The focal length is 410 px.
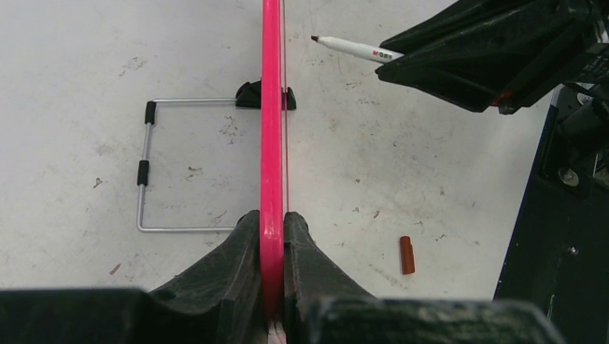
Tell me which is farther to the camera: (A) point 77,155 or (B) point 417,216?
(B) point 417,216

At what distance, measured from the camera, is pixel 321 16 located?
22.92 inches

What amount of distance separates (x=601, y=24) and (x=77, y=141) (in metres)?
0.440

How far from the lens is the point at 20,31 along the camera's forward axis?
0.457 meters

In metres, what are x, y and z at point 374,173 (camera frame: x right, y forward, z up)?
(0.082, 0.481, -0.002)

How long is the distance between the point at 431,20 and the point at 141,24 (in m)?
0.380

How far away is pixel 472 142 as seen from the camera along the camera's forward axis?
0.541m

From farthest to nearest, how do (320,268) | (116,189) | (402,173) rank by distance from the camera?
(402,173) > (116,189) > (320,268)

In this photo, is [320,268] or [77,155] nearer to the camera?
[320,268]

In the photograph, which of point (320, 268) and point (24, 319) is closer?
point (24, 319)

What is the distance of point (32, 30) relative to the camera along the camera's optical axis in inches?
18.16

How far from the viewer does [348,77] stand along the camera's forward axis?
21.26 inches

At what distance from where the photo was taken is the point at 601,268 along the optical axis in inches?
19.54

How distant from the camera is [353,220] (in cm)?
44.6

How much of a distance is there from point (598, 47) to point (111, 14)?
19.87 inches

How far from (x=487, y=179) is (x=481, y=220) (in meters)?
0.061

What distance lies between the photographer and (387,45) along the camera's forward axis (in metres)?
0.284

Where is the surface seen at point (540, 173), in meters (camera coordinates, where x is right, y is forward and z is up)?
(0.311, 0.542, -0.003)

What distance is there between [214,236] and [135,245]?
0.075 metres

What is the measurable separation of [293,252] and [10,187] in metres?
0.393

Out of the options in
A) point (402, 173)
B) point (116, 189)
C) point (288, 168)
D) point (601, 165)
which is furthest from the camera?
point (601, 165)

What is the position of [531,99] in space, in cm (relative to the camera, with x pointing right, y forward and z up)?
(14.7, 26.6, 4.7)

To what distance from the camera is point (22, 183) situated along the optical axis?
38.0cm
